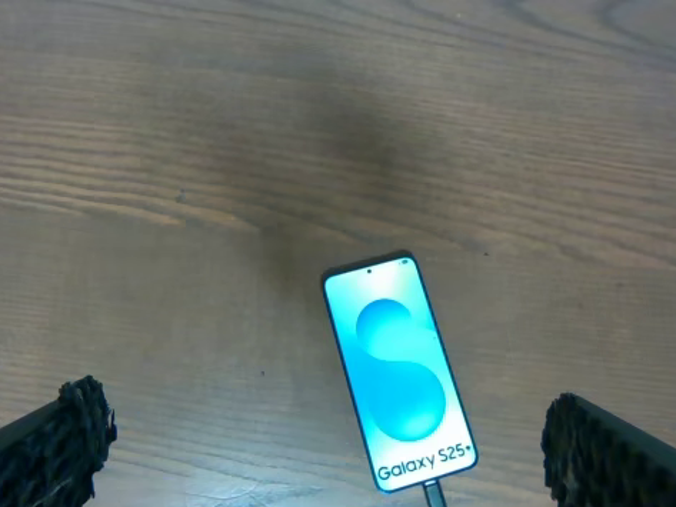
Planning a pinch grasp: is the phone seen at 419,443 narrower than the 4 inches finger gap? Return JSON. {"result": true}
